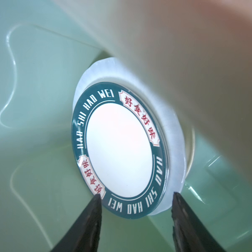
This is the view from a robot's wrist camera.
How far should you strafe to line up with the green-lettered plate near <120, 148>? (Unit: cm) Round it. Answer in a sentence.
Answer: For the fingers to line up with the green-lettered plate near <120, 148>, the hand should shift 2 cm to the left.
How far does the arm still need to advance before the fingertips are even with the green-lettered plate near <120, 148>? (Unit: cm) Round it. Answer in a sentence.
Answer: The approach-axis offset between the TCP and the green-lettered plate near <120, 148> is 9 cm.
